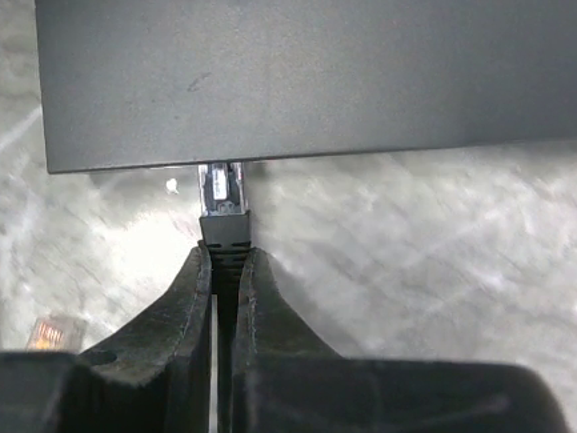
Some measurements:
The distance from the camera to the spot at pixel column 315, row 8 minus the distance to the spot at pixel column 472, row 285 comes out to -31 mm.
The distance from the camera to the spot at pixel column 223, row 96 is 124 mm.
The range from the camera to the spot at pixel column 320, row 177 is 151 mm.
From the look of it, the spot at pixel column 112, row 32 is 123 mm from the camera.
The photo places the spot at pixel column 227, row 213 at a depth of 141 mm.
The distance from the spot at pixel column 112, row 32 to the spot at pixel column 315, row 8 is 49 mm.
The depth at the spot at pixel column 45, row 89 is 124 mm.
